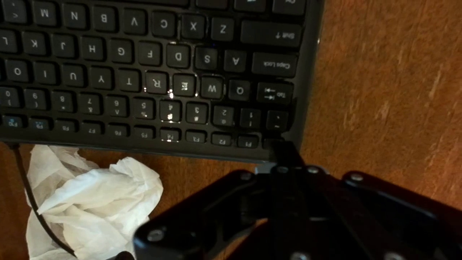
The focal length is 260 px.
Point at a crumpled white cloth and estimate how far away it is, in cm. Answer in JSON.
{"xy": [87, 200], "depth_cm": 21.9}
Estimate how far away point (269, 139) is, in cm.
19.0
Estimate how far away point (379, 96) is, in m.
0.20
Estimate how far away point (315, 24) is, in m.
0.17
